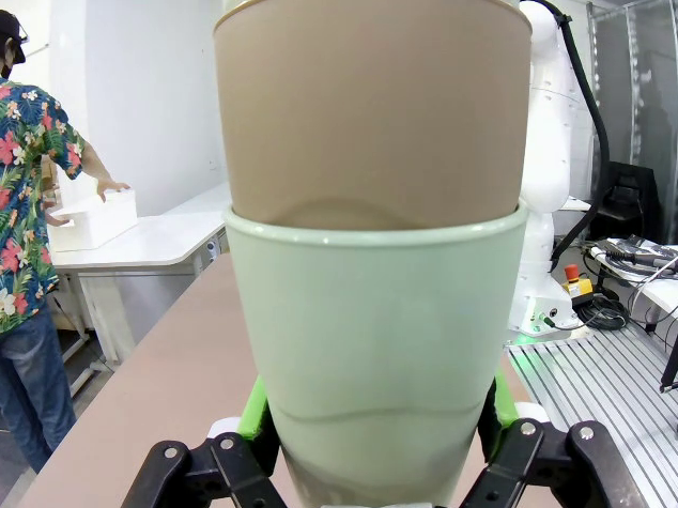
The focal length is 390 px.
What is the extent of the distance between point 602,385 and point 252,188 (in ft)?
2.671

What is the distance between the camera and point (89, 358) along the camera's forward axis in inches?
82.49

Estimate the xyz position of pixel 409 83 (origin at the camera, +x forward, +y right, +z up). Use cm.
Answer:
(6.1, 1.2, 2.9)

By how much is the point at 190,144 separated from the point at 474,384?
3128mm

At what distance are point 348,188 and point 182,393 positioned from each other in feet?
1.674

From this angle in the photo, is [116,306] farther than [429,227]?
Yes

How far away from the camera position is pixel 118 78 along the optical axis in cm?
176.9

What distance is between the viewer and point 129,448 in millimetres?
374

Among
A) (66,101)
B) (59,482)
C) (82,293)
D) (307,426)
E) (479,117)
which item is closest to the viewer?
(479,117)

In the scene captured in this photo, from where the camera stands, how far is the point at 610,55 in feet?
9.123

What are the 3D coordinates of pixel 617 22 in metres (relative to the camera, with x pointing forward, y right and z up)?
(2.540, 2.683, 2.251)

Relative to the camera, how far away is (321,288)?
74 millimetres

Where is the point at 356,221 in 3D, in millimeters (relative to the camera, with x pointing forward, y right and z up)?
(70, 3, 6)

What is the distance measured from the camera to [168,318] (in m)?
0.694

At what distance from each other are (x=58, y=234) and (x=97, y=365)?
1.173 metres

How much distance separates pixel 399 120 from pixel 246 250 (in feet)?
0.135

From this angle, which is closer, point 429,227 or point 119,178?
point 429,227

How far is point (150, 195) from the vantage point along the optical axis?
7.297 feet

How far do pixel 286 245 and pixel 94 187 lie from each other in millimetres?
2030

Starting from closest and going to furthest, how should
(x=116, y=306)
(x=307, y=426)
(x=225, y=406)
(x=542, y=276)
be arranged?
1. (x=307, y=426)
2. (x=225, y=406)
3. (x=542, y=276)
4. (x=116, y=306)

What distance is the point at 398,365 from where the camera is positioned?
79 mm

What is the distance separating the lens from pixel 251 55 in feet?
0.212

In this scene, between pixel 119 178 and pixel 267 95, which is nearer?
pixel 267 95
